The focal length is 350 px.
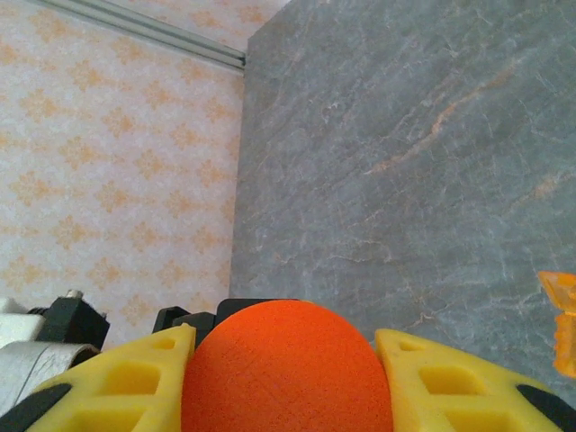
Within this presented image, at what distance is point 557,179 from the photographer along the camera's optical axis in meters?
0.25

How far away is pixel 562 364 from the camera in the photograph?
8.82 inches

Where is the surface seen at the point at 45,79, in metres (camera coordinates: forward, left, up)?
(0.602, 0.426, 0.231)

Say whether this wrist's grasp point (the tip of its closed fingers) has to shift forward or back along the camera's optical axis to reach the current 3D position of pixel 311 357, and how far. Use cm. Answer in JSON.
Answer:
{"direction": "back", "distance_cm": 1.8}

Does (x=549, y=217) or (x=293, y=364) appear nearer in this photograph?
(x=293, y=364)

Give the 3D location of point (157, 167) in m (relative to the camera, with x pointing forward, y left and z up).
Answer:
(0.703, 0.270, 0.091)

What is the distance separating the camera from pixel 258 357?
0.08m

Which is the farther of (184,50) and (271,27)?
(184,50)

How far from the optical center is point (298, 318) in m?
0.08

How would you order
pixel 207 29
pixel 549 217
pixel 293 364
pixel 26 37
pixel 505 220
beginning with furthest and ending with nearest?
pixel 207 29
pixel 26 37
pixel 505 220
pixel 549 217
pixel 293 364

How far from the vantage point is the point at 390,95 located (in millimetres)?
388

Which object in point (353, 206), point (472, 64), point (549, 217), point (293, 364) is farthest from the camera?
point (353, 206)

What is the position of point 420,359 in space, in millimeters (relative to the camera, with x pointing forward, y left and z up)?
(72, -27, -30)

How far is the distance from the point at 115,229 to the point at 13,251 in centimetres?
15.6

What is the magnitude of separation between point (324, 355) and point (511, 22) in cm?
33.0

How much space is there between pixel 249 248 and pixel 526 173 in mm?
459

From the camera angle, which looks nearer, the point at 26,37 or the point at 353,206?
the point at 353,206

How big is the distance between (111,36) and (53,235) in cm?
38.3

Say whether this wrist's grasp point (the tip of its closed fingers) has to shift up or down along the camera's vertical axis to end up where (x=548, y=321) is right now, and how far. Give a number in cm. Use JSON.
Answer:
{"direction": "down", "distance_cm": 4.2}

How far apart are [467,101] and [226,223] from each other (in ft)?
1.87

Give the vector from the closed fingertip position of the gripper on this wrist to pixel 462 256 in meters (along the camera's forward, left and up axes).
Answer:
(0.210, -0.148, -0.002)

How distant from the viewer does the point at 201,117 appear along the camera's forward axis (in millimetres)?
754

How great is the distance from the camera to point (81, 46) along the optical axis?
0.63m

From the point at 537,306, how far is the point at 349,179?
23.5cm

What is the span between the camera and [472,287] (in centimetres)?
29.5

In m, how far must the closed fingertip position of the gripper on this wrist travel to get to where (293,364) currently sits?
0.02

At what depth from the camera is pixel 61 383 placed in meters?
0.06
